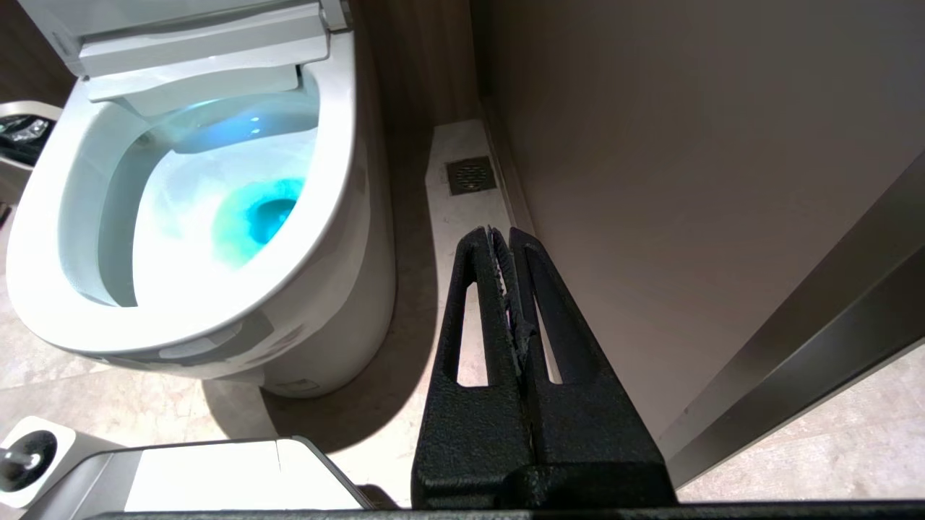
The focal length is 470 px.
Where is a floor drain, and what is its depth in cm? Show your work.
Pixel: (470, 175)
Edges: (449, 179), (491, 171)
Span in the image = sqrt((491 - 449)**2 + (179 - 171)**2) = 43 px
True span ~ 9.8 cm
Distance from the camera = focal length * true span / span in the image = 470 * 9.8 / 43 = 107.1 cm
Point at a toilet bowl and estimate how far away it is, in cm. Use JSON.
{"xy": [200, 257], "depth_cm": 66.3}
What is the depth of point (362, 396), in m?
0.770
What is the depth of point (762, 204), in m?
0.177
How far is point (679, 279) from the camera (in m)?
0.266
